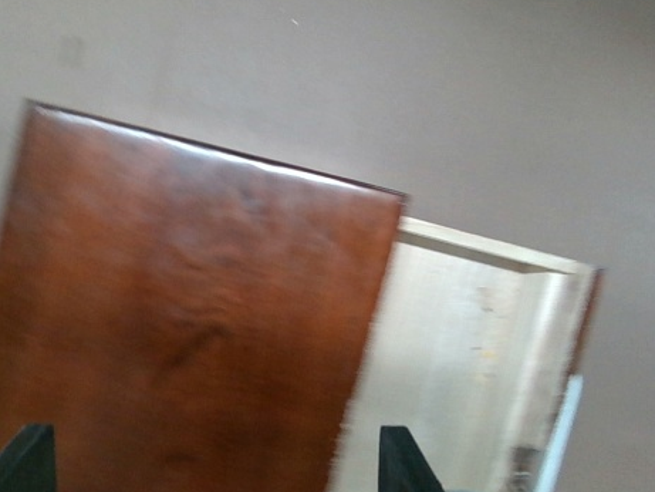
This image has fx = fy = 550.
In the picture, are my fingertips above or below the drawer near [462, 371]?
Below
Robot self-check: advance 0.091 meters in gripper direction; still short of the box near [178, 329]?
Yes
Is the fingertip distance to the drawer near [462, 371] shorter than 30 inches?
Yes
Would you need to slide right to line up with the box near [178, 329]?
No
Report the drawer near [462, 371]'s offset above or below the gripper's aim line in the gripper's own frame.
0.079 meters down
